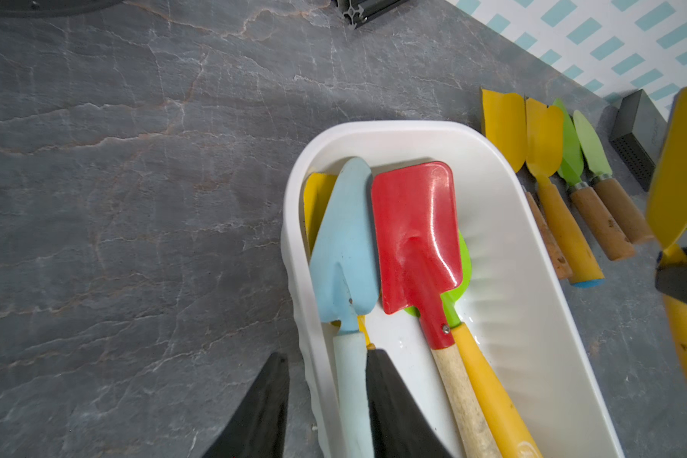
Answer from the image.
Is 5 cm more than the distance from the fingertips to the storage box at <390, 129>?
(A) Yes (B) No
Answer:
B
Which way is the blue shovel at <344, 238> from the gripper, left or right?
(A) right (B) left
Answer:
A
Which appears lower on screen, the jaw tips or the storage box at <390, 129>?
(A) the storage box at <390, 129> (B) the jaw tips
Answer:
B
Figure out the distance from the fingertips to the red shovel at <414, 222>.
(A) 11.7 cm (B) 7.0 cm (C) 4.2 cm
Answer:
A
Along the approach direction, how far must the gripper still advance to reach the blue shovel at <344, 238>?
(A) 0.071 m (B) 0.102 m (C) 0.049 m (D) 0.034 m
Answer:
A
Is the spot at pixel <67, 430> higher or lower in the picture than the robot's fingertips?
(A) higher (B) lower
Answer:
B
